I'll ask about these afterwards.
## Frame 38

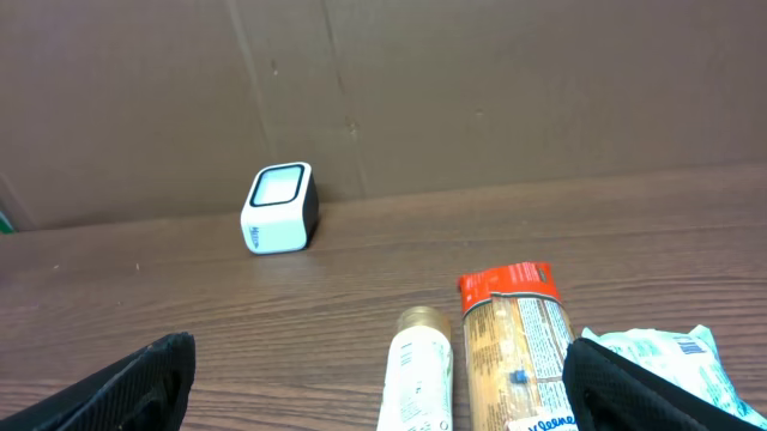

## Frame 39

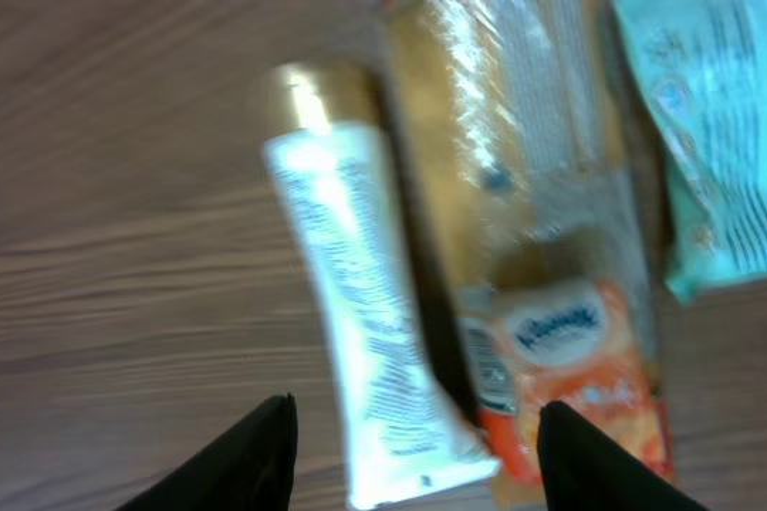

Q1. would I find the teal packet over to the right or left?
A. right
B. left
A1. A.

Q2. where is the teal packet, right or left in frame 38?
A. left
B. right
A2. B.

